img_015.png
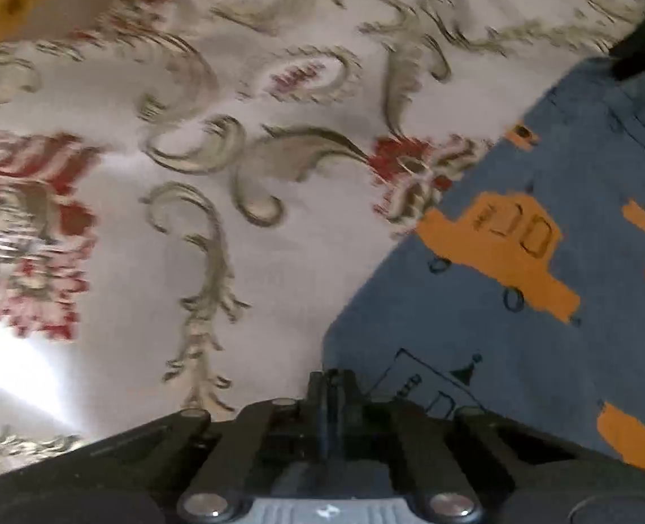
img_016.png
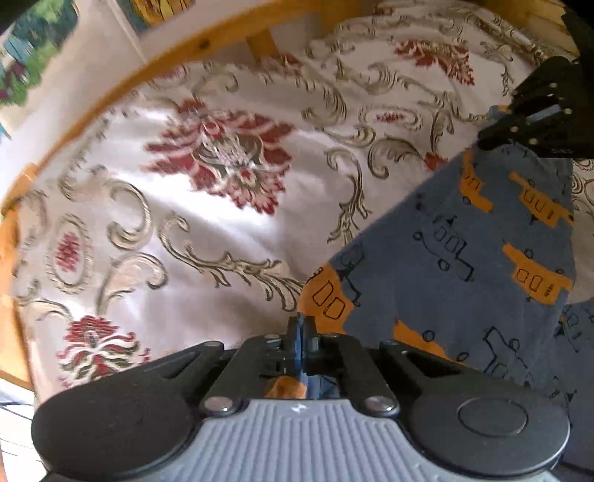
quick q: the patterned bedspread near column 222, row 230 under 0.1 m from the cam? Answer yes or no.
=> no
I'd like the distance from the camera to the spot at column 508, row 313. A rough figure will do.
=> 0.18 m
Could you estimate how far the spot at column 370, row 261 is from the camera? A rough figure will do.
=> 0.24 m
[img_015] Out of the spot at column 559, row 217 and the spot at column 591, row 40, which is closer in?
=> the spot at column 559, row 217
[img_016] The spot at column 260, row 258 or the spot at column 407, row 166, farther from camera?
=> the spot at column 407, row 166
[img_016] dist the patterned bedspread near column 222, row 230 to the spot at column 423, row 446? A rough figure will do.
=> 0.22 m
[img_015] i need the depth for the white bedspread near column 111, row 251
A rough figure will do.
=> 0.20 m
